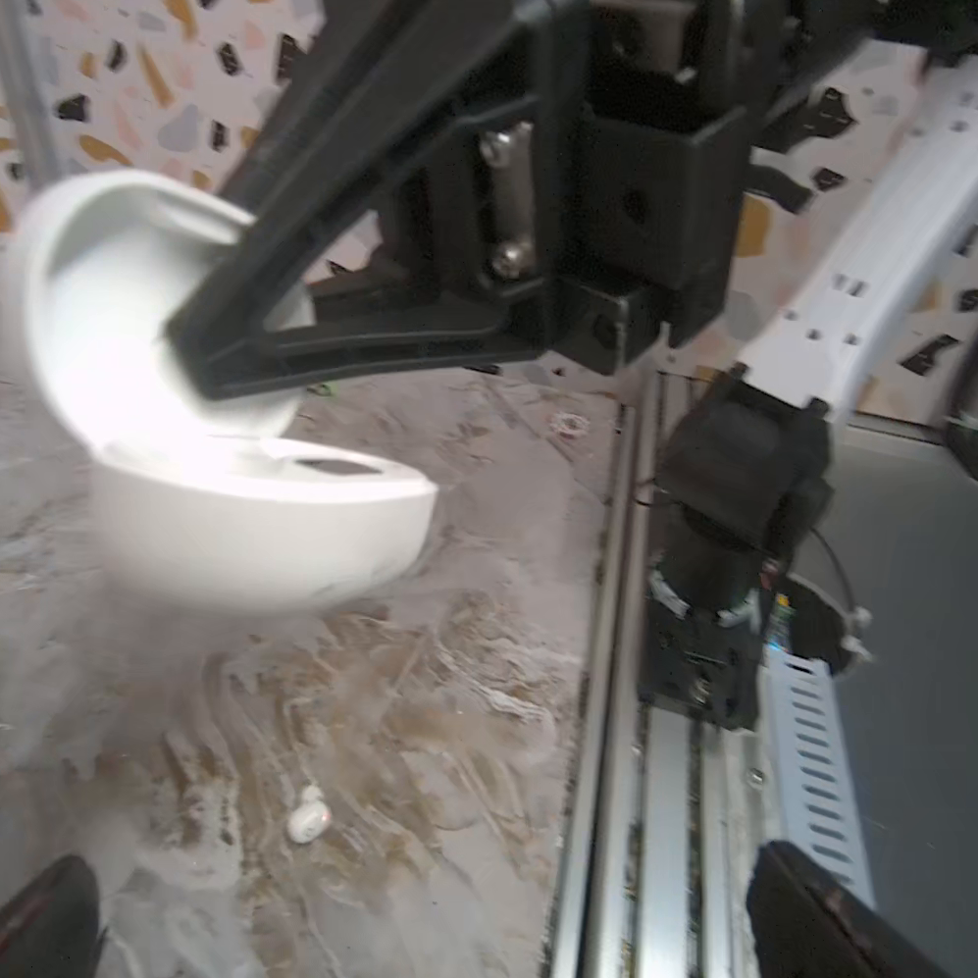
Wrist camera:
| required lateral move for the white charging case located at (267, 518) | left |
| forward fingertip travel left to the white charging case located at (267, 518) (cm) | 1.1 |
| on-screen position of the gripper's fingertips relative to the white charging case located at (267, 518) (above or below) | below |
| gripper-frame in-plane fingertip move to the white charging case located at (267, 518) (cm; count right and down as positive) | (-1.8, -5.1) |
